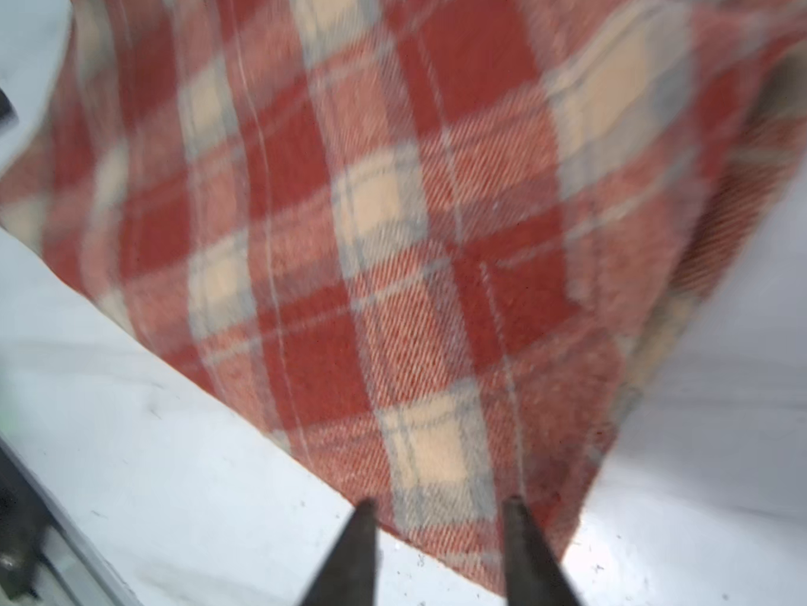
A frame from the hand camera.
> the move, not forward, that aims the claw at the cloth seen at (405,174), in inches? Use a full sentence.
Depth aside, aligning with the cloth needs a move of 0.6 inches to the left and 2.2 inches up.
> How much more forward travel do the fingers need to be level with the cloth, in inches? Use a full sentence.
The axial distance from the jaws to the cloth is 3.8 inches.
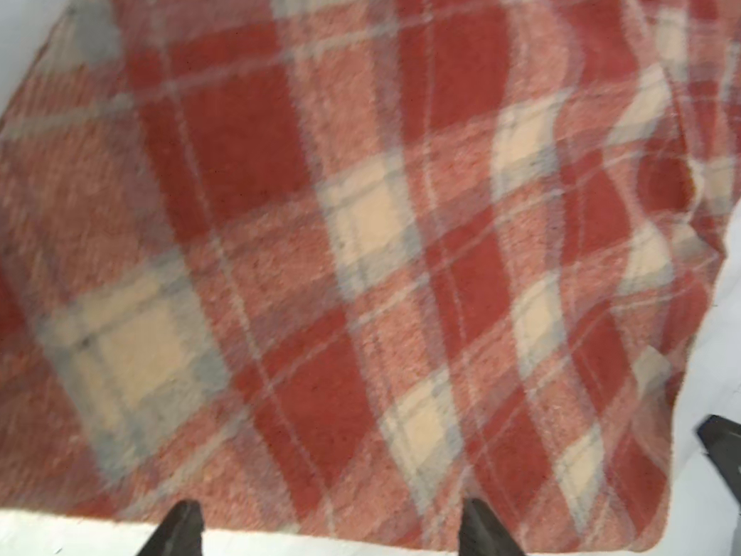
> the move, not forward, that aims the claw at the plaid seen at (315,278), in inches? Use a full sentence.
Depth aside, aligning with the plaid needs a move of 0.1 inches to the right and 0.1 inches up.
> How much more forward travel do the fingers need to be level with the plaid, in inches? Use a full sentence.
The axial distance from the jaws to the plaid is 3.3 inches.
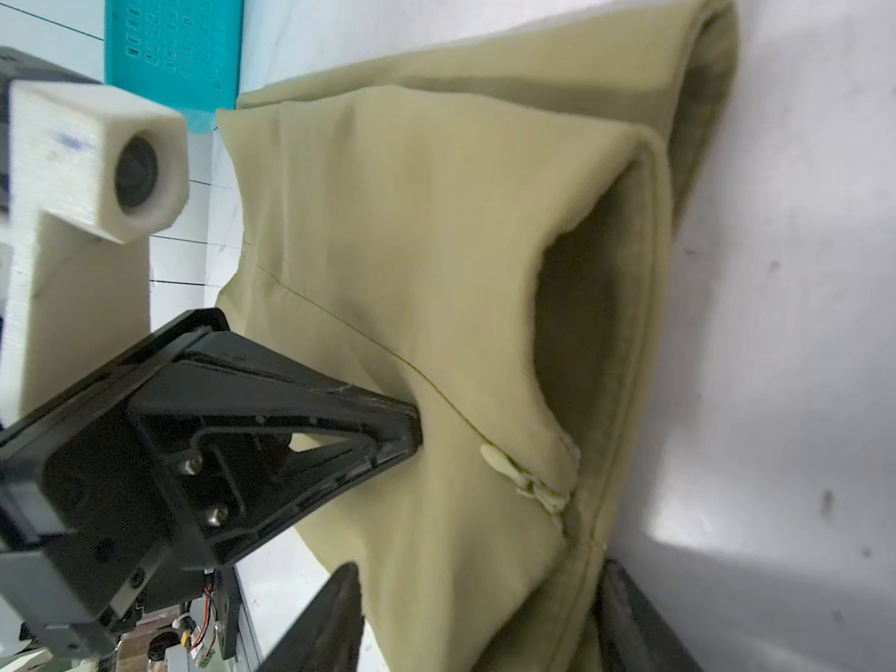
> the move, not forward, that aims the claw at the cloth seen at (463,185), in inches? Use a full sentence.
Depth aside, aligning with the cloth needs a move of 0.2 inches to the left and 2.9 inches up.
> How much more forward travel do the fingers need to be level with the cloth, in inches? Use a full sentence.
The axial distance from the jaws to the cloth is 1.5 inches.
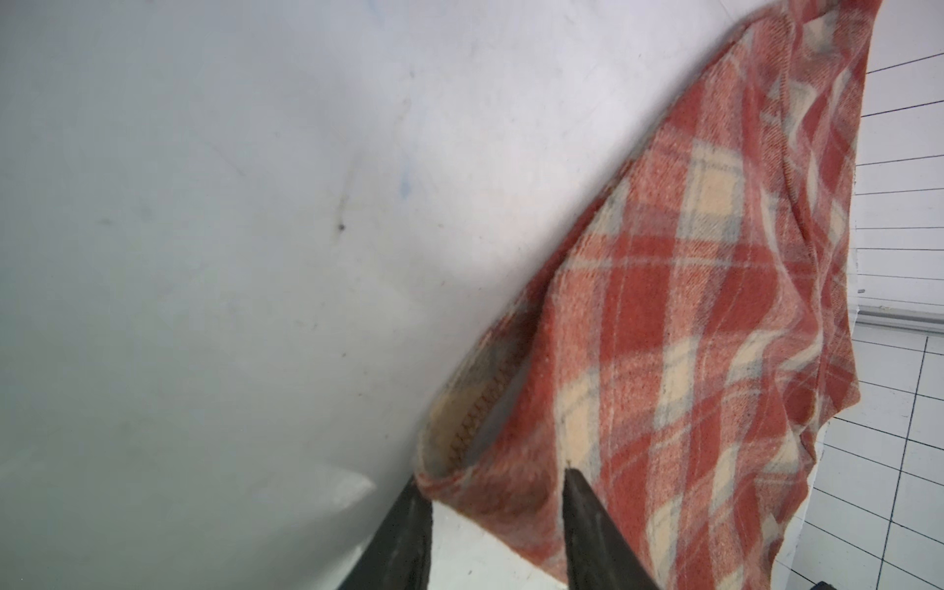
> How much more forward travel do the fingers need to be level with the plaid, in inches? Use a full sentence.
The axial distance from the jaws to the plaid is 3.2 inches.
